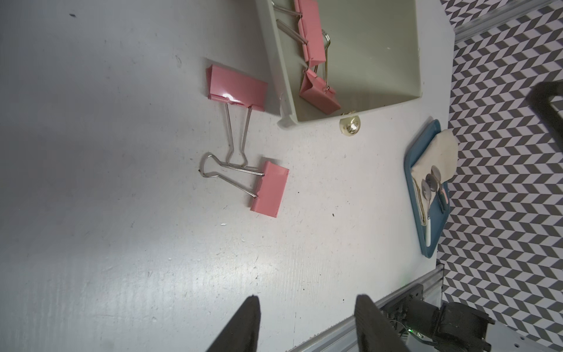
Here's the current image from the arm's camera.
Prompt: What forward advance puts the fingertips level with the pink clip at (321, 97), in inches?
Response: 7.1 inches

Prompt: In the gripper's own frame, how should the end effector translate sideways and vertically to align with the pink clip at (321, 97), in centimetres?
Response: 2.8 centimetres to the right and 7.3 centimetres up

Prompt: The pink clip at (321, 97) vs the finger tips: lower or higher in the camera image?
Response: higher

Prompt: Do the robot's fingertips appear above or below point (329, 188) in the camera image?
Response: below

